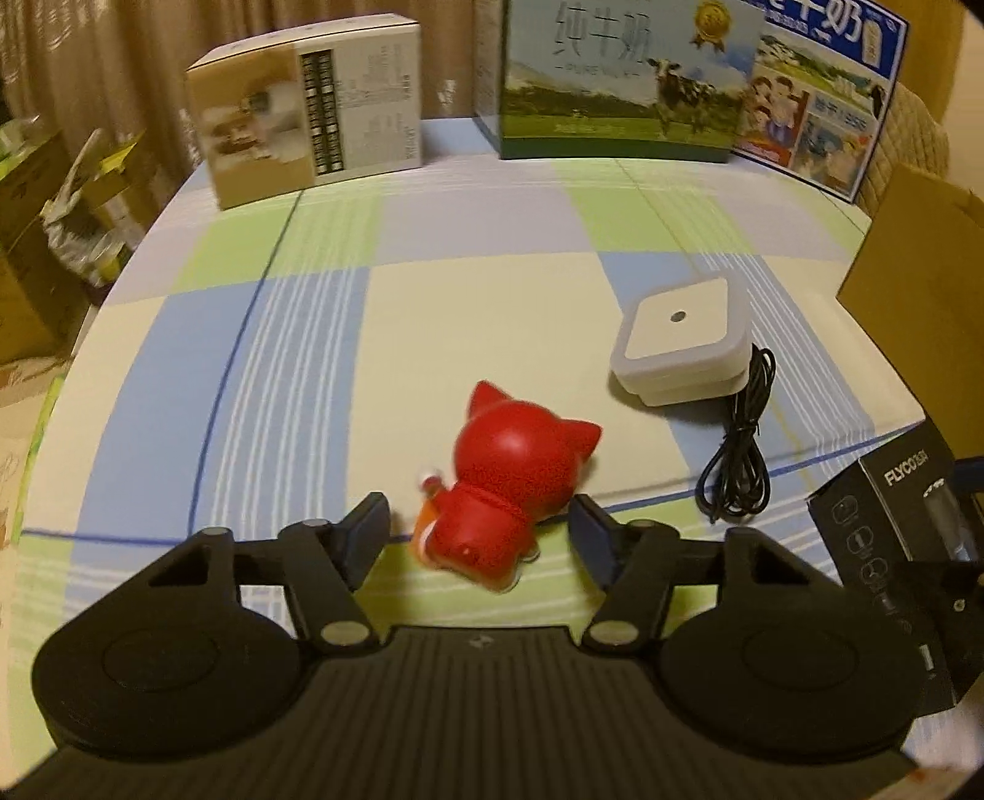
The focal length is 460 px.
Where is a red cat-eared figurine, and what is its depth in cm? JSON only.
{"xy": [521, 460], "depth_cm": 14.5}
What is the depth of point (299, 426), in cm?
19.7
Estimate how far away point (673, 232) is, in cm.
30.9
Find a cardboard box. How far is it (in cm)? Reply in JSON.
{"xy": [319, 104], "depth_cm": 28.4}
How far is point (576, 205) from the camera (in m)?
0.325
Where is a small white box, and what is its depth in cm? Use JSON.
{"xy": [684, 340], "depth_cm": 17.9}
